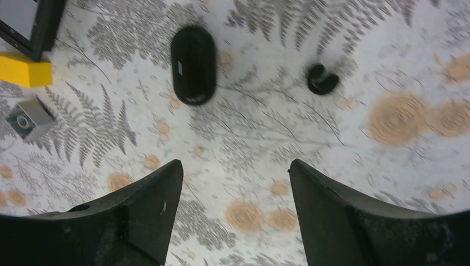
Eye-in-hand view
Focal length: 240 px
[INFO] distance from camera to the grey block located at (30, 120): 0.254 m
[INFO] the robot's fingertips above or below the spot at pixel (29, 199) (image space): above
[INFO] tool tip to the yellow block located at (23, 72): 0.235 m
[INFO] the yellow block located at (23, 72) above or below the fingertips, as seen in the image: above
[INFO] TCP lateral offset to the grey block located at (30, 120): left 0.221 m
